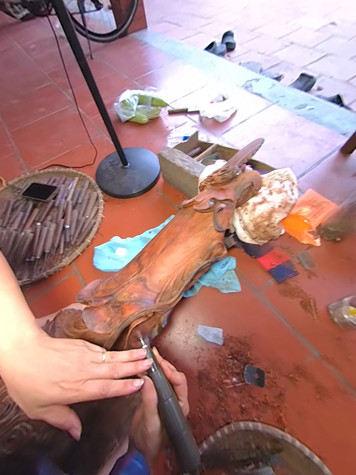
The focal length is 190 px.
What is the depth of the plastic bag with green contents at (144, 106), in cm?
95.8
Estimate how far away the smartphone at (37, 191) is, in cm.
76.2
